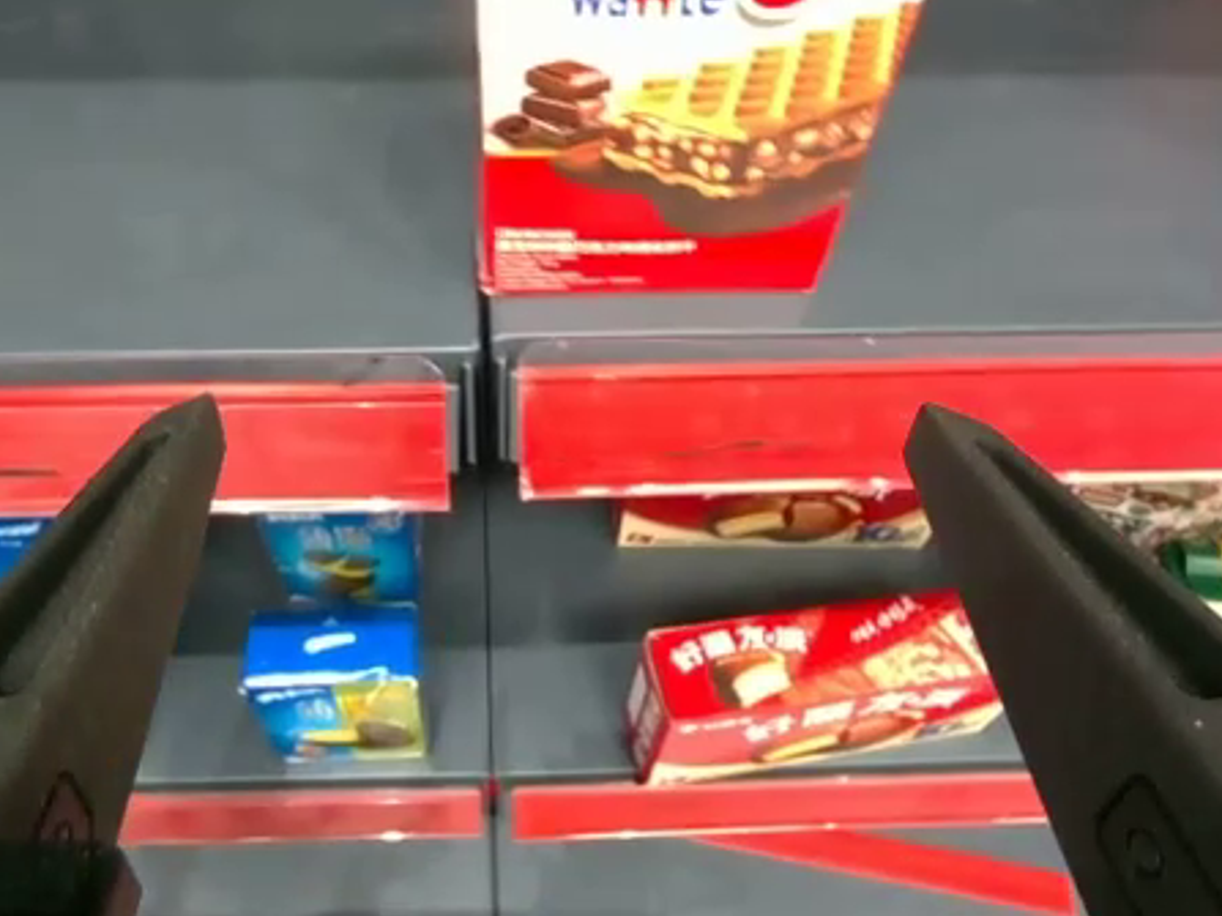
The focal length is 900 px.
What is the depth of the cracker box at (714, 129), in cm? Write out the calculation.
True size ~ 9.7 cm
Edges: (482, 129), (876, 129)
Size in pixels = 876 - 482 = 394 px
Depth = focal length * true size / size in pixels = 900 * 9.7 / 394 = 22.2 cm
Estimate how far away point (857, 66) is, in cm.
20.6
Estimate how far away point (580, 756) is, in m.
0.557
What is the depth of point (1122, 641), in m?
0.082
